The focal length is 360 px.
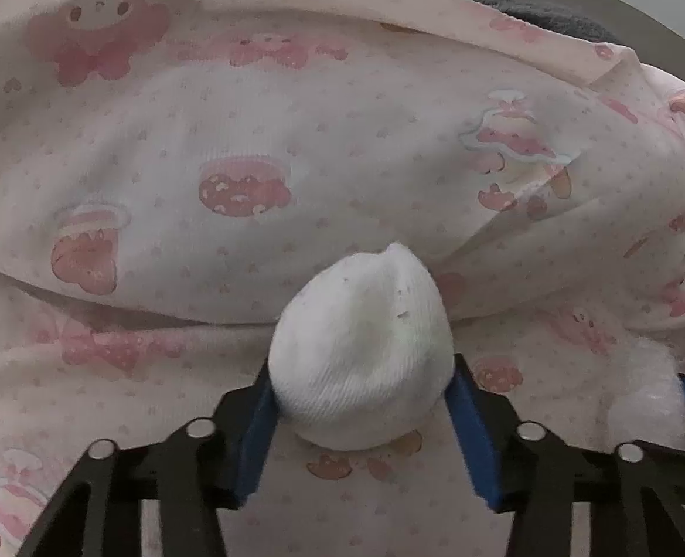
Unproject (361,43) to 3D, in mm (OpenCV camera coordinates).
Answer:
(7, -101, 132)

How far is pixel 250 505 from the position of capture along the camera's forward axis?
0.095 metres

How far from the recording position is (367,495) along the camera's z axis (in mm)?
108

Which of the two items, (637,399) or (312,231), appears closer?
(312,231)

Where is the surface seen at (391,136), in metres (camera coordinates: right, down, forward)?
(0.017, -0.050, 0.119)

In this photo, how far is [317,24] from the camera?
0.132m

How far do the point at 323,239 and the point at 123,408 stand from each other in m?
0.091

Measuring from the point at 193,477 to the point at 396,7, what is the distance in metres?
0.176

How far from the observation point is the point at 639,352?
0.645 ft

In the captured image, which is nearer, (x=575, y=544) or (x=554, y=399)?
(x=575, y=544)

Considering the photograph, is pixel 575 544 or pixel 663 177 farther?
pixel 663 177

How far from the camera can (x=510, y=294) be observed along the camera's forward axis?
0.152 meters

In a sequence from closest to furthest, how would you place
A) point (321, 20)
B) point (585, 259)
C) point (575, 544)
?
point (575, 544)
point (321, 20)
point (585, 259)

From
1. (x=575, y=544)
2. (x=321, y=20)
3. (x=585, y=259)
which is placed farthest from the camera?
(x=585, y=259)

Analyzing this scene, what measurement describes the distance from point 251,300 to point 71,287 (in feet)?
0.230

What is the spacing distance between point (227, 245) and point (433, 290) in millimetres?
66

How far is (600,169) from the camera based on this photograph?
13.2 centimetres

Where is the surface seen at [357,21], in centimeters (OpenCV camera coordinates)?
(0.5, -11.5, 13.2)

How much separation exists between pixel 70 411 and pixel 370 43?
7.34 inches

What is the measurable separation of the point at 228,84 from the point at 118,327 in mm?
99

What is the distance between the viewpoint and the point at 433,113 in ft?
0.404

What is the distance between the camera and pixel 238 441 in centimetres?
7.6

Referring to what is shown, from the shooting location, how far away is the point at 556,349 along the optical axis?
0.181m
